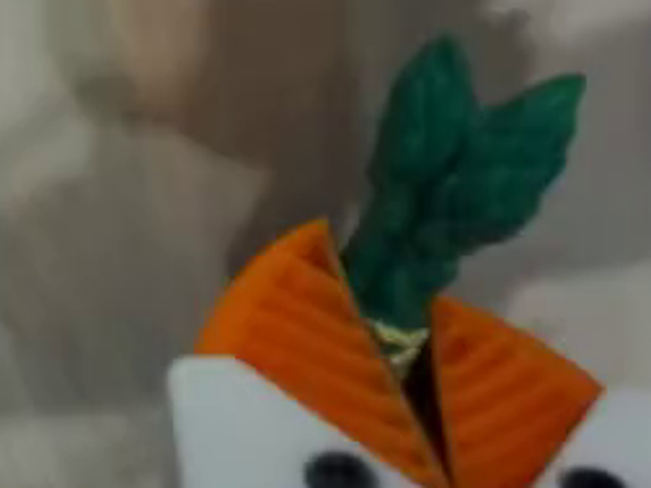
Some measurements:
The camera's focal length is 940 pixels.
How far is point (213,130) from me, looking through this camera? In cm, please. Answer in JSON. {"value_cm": 20.5}
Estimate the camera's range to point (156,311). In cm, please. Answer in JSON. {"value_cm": 22.9}
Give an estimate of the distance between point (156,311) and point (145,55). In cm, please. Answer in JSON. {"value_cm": 6.8}
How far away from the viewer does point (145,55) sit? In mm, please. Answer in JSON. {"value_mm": 191}
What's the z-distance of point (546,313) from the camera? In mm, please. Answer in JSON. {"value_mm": 263}
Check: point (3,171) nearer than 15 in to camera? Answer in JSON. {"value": true}
